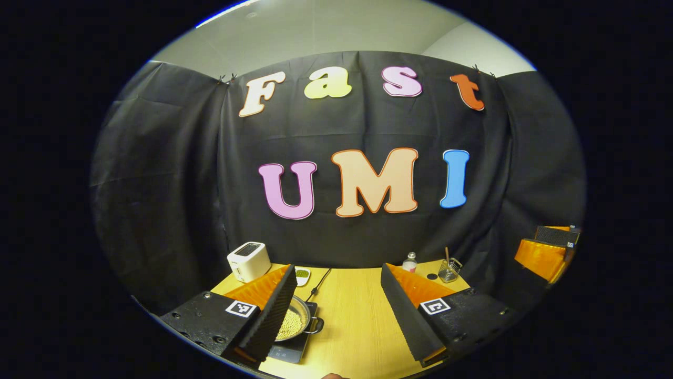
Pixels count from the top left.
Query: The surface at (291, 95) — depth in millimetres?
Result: About 662 mm
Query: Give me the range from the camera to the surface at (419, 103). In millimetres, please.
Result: About 600 mm
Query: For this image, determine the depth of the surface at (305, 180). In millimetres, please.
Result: About 722 mm
